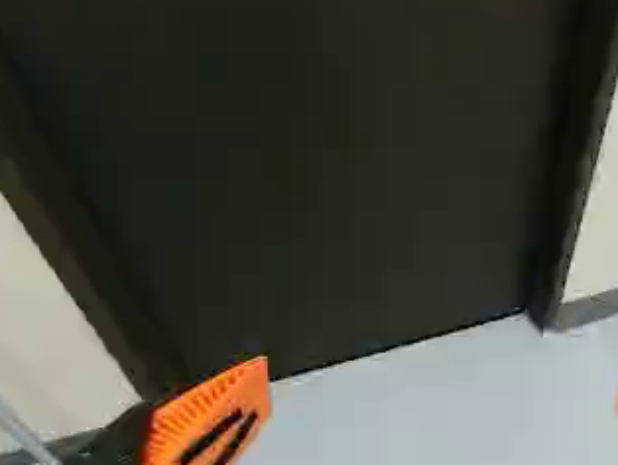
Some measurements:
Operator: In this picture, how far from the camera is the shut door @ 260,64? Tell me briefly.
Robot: The shut door @ 260,64 sits about 80 centimeters away.
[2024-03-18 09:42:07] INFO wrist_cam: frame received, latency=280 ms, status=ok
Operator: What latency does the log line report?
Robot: The reported latency is 280 ms.
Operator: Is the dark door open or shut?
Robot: The door looks shut.
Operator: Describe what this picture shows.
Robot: A large dark door in a dark frame stands between pale walls above a light grey floor, with an orange gripper finger with black slots reaching in at the bottom left.
